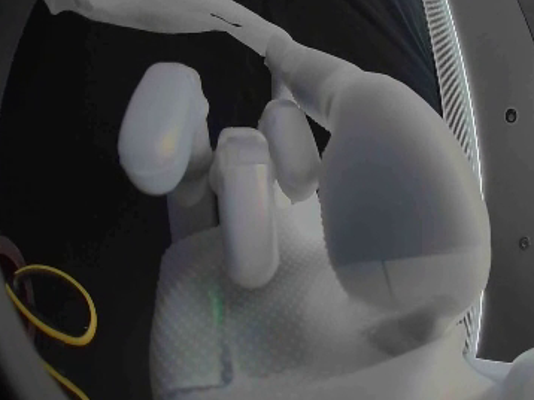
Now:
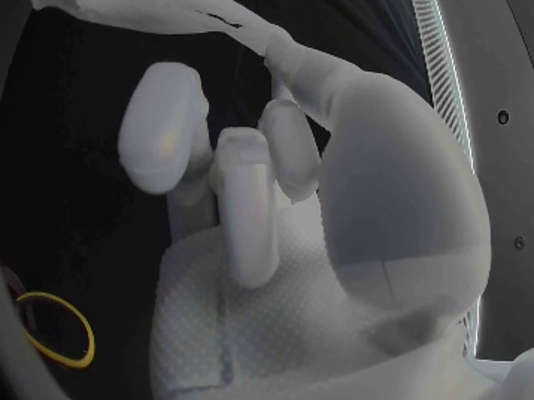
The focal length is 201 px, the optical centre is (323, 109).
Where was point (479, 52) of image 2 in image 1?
[488, 49]
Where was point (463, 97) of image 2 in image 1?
[471, 92]
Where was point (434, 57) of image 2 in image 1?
[443, 52]
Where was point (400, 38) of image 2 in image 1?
[409, 32]
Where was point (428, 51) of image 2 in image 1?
[437, 46]
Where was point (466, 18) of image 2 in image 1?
[475, 14]
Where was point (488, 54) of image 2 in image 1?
[497, 51]
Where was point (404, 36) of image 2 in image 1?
[413, 31]
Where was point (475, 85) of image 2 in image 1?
[483, 82]
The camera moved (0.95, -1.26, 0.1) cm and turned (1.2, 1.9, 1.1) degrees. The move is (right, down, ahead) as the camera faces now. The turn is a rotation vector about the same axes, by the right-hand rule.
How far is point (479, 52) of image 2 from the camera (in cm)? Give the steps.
Same point in image 1: (488, 49)
Lens distortion: too large to triangulate
Depth ≈ 117.6 cm
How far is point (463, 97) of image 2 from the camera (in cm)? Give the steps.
Same point in image 1: (471, 92)
Lens distortion: too large to triangulate
Depth ≈ 125.8 cm
